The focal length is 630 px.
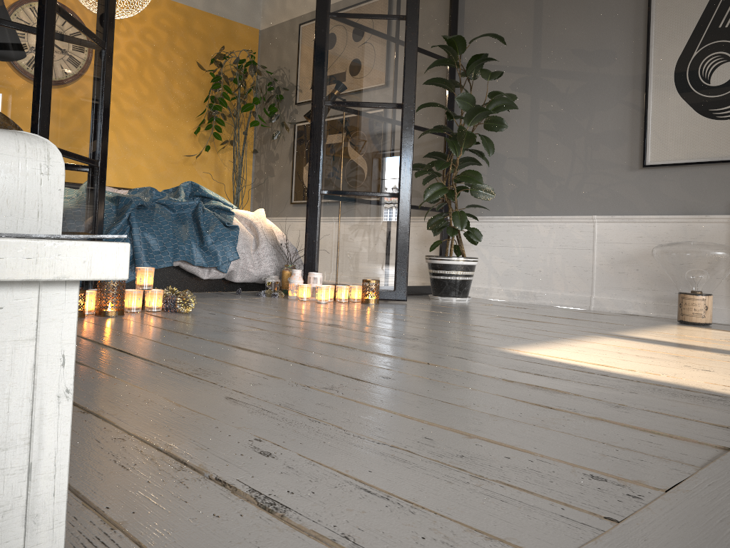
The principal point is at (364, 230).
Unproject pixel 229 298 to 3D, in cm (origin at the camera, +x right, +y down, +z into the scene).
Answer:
(-78, 39, 364)

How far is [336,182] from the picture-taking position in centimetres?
390

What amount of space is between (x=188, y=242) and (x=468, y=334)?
1931mm

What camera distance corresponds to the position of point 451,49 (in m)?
4.11

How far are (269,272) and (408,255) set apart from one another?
909 mm

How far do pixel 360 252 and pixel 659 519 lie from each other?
10.3 ft

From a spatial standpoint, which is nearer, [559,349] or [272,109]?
[559,349]

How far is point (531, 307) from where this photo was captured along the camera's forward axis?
401 centimetres

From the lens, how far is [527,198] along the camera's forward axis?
4390 millimetres

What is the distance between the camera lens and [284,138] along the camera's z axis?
6407mm

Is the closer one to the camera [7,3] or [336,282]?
[7,3]

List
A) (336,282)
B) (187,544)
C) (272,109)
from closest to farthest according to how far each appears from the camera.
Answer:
(187,544) < (336,282) < (272,109)

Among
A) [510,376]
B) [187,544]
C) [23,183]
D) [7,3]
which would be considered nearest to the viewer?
[23,183]

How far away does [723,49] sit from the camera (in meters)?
3.52

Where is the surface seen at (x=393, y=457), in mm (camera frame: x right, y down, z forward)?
(45, 355, 987)

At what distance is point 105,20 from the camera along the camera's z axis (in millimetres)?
2942

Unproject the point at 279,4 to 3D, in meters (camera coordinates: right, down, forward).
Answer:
(-0.90, -2.36, 6.60)

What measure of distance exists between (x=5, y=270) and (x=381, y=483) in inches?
25.7

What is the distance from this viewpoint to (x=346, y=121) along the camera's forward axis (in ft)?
12.8

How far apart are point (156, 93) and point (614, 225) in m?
4.29

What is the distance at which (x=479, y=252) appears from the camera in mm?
4649

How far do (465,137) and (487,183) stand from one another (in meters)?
0.86

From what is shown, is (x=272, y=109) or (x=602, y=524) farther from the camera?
(x=272, y=109)
